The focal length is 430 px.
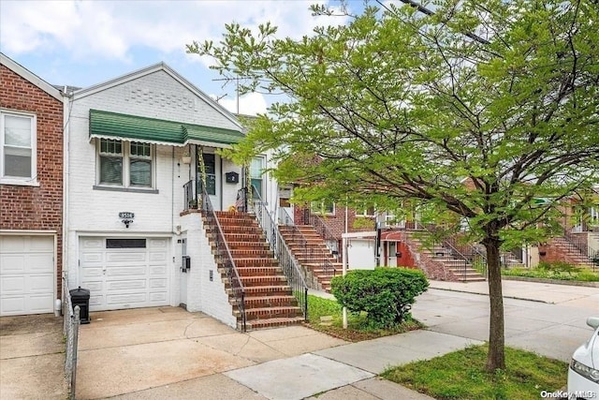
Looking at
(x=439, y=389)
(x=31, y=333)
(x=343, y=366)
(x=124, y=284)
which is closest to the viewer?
(x=439, y=389)

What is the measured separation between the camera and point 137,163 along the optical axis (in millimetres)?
12742

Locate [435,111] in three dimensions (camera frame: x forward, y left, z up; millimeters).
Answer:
(5578, -1747, 1141)

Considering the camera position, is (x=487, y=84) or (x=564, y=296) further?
(x=564, y=296)

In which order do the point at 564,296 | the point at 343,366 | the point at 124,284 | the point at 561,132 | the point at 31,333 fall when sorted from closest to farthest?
the point at 561,132
the point at 343,366
the point at 31,333
the point at 124,284
the point at 564,296

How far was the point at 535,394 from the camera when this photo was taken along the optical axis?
18.2ft

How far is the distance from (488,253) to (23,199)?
1090 centimetres

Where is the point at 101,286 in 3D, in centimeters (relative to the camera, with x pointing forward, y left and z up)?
(1202, 547, -238)

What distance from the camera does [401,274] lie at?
9430mm

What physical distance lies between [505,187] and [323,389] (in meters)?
3.52

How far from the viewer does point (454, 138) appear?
583 centimetres

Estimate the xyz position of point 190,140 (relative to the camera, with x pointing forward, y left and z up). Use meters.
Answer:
(12.33, 3.09, 1.67)

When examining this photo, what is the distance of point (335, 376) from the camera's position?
6336 mm

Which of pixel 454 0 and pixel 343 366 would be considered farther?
pixel 343 366

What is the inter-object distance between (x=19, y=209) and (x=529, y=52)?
1163cm

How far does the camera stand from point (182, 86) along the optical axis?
1355 centimetres

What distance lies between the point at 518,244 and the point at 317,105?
293cm

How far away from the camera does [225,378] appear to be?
6.27 metres

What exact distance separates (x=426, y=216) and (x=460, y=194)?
73 centimetres

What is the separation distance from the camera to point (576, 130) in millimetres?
4727

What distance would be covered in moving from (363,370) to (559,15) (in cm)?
529

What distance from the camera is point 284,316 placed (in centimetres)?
1016
